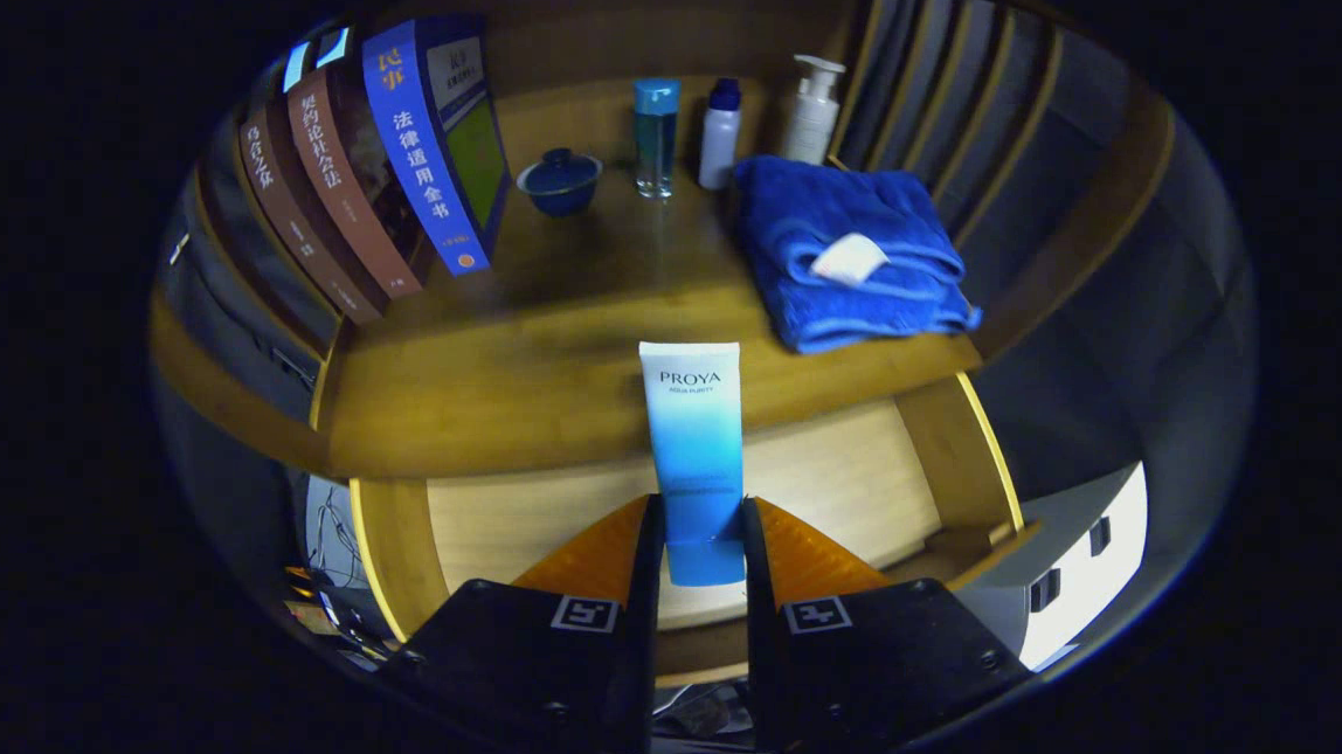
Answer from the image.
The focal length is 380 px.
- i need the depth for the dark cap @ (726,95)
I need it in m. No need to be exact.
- Close to 0.26 metres.
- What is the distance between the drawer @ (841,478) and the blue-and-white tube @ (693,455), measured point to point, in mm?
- Just about 241 millimetres.
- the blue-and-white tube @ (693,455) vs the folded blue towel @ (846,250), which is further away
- The folded blue towel is the more distant one.
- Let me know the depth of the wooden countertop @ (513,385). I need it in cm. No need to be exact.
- Somewhere near 23 centimetres.
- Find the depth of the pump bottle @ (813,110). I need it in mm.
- Estimated at 274 millimetres.
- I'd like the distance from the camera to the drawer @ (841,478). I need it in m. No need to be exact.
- Approximately 0.32 metres.
